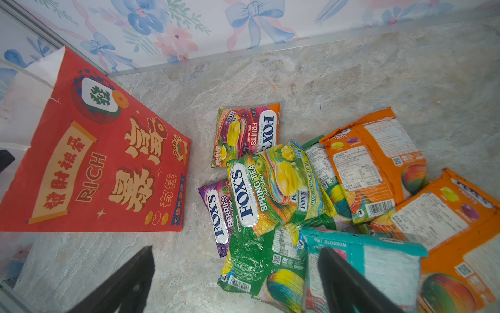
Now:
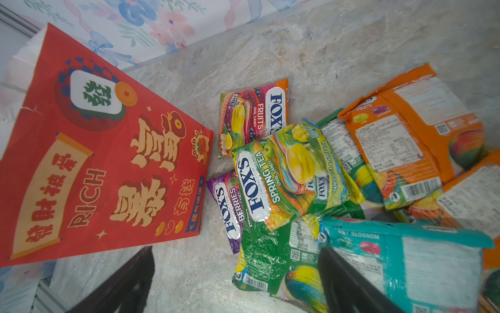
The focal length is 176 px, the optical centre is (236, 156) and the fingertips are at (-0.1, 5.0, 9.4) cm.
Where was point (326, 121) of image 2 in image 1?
[309, 144]
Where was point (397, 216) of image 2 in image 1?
[361, 229]
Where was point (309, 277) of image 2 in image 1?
[287, 279]
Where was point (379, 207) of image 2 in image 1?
[348, 221]
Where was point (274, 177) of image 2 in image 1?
[263, 188]
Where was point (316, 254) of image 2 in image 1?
[295, 260]
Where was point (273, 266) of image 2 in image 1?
[257, 269]
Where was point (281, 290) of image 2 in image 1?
[262, 292]
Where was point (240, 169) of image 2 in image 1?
[233, 179]
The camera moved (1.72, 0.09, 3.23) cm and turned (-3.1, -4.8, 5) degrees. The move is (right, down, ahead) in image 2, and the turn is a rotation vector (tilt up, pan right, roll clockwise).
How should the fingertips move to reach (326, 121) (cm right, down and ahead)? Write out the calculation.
Match in image 1: (309, 144)
Lens distortion: small
Corrected for the turn = (309, 144) rotated by (3.1, 4.8, -5) degrees = (326, 126)
Shift in y = 126 − 121 = 5 px, too small to triangulate
Depth ≈ 27.3 cm
Right of the camera ≈ 14.0 cm
Down from the camera ≈ -5.1 cm
Offset = (right, down, depth) − fingertips = (14.0, -5.1, 27.3) − (-0.1, 5.0, 9.4) = (14.1, -10.1, 17.9) cm
If I closed now, would that point be between the fingertips? no
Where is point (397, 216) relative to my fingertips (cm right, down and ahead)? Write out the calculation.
Match in image 1: (361, 229)
Lens distortion: small
Corrected for the turn = (361, 229) rotated by (3.1, 4.8, -5) degrees = (388, 210)
Shift in x = 388 − 397 = -9 px, too small to triangulate
Depth ≈ 21.5 cm
Right of the camera ≈ 19.8 cm
Down from the camera ≈ 6.8 cm
Offset = (right, down, depth) − fingertips = (19.8, 6.8, 21.5) − (-0.1, 5.0, 9.4) = (19.9, 1.8, 12.1) cm
If I closed now, would that point be between the fingertips? no
